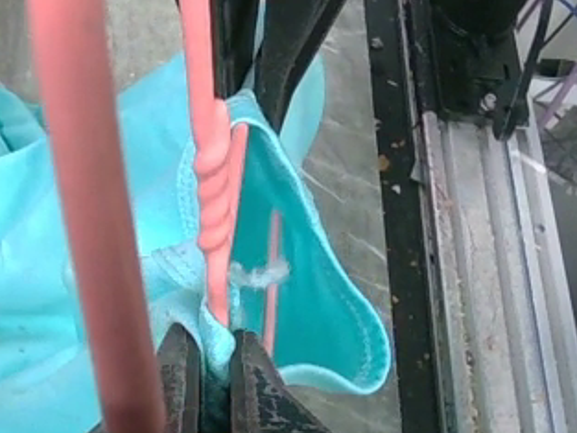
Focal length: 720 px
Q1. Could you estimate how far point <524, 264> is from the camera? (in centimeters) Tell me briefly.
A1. The distance between the lens and point <524, 264> is 50.0 cm.

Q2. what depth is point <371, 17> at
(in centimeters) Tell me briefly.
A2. The distance between the lens and point <371, 17> is 59.5 cm.

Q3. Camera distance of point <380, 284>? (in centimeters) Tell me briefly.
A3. Point <380, 284> has a depth from the camera of 46.8 cm.

